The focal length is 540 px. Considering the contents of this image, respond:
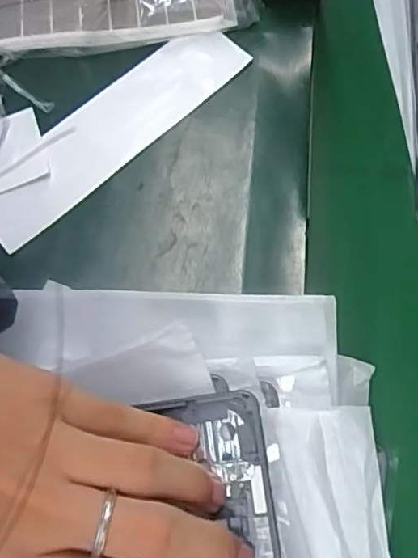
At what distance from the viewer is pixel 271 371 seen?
29.6 cm

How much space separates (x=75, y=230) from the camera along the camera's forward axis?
1.115 ft

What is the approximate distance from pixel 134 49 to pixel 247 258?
0.17 meters

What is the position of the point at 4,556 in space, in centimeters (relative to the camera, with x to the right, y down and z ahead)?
(-7.2, 9.4, 21.6)

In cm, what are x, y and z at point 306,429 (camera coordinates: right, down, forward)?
(4.7, 7.0, 28.3)

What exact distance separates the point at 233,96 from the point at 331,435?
0.709 feet

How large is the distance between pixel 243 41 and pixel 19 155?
0.17 meters

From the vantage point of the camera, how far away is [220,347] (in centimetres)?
30.6

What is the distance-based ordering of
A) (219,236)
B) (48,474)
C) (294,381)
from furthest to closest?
(219,236) → (294,381) → (48,474)

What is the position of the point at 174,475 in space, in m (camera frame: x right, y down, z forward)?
(-0.014, 0.075, 0.235)

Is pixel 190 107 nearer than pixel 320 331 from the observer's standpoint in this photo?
No

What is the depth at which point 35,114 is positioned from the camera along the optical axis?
13.85 inches

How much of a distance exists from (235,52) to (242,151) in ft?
0.25

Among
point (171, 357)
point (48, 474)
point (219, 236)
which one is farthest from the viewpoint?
point (219, 236)

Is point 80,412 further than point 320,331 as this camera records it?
No

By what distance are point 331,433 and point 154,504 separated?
0.10 meters

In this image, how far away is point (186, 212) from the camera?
34.1cm

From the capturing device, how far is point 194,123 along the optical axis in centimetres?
35.4

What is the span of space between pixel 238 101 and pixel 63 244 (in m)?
0.15

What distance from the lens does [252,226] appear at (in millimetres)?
337

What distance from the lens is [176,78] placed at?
0.36 metres

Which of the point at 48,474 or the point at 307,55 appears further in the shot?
the point at 307,55

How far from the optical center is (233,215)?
339mm
